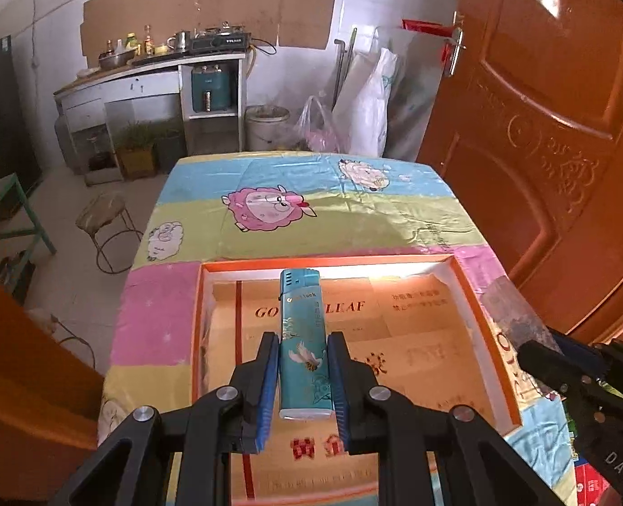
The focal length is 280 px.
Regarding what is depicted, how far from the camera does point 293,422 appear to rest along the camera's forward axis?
200mm

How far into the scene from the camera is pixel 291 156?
504 mm

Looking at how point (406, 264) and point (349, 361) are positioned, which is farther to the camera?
point (406, 264)

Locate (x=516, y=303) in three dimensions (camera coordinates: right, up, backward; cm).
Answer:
(12.5, -2.9, -13.2)

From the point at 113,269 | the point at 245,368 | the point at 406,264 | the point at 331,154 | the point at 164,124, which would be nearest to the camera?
the point at 245,368

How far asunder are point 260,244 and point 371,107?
44.78 inches

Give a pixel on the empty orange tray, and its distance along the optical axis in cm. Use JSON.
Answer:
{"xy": [456, 359], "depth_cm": 25.4}

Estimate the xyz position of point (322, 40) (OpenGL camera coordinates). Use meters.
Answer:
(0.086, 1.446, -1.469)

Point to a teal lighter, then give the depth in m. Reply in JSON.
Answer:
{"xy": [305, 342], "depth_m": 0.121}

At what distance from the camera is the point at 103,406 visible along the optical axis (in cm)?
17.4

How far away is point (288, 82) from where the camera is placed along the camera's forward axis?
1643 mm

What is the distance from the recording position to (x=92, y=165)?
139.0 cm

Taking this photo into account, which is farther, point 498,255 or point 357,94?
point 357,94

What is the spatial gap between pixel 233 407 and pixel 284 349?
0.050 metres

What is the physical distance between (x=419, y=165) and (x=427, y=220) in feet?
0.684

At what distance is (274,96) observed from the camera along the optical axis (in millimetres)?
1697

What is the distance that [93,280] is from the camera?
0.978 metres

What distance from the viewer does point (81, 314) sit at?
859 millimetres

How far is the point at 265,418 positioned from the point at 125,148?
74.18 inches
